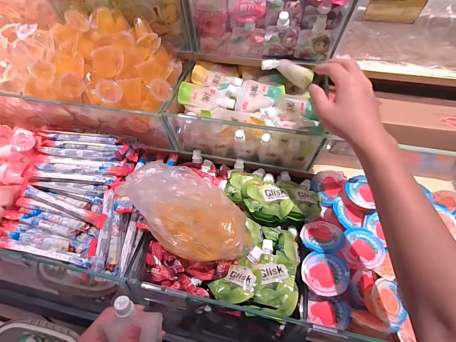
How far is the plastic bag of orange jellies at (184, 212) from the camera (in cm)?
47.8
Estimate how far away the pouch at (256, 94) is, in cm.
59.2
